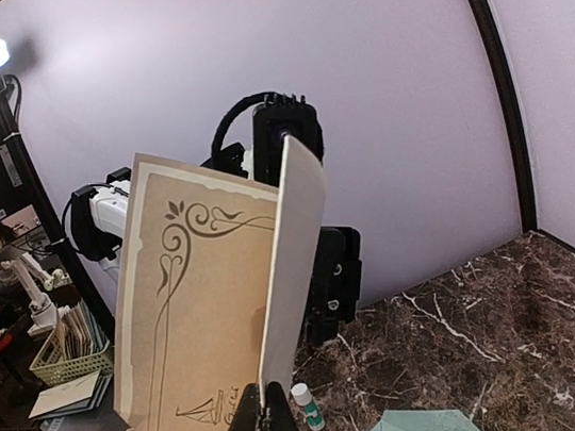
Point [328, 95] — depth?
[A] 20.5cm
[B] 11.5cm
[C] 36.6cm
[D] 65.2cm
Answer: D
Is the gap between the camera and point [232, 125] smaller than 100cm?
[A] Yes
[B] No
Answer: A
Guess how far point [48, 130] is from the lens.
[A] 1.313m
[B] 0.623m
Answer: B
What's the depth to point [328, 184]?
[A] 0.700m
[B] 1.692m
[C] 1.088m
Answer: A
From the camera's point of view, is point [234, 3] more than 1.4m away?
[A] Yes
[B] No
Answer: B
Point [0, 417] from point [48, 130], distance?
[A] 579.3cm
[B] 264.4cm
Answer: B
